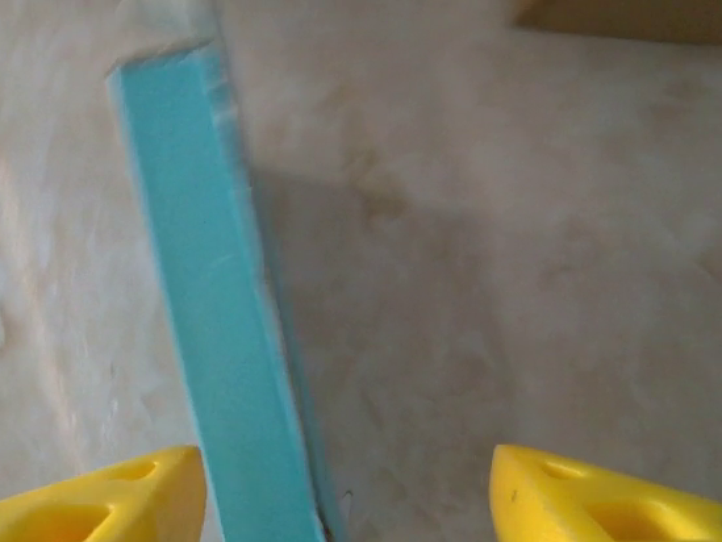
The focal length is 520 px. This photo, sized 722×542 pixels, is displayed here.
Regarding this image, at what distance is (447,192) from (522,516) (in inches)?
8.33

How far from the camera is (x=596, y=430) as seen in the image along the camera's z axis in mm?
276

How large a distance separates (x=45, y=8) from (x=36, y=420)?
203mm

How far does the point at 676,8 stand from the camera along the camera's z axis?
0.867 ft

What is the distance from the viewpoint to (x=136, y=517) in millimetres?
65

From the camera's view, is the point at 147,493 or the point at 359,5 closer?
the point at 147,493

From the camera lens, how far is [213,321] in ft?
0.423

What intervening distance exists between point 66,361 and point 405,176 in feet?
0.629

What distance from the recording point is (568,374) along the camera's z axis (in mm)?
277

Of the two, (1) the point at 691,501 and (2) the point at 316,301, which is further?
(2) the point at 316,301

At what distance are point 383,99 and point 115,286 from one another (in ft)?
0.545

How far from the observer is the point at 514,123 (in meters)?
0.282

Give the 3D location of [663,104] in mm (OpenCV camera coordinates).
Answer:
(170, -94, 295)

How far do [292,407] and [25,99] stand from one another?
0.224m

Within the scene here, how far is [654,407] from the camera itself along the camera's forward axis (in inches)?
11.09

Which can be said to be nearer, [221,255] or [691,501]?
[691,501]

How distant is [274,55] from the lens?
26.7cm

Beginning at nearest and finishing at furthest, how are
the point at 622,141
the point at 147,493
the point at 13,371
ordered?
the point at 147,493
the point at 13,371
the point at 622,141

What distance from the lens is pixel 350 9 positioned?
27.5 cm

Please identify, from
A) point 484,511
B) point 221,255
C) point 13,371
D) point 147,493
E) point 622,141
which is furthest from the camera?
point 622,141

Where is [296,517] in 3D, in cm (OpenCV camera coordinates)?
(-1.6, 6.2, 12.8)

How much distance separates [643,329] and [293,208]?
7.86 inches

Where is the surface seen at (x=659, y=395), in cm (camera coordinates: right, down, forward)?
(16.2, 6.8, 28.3)
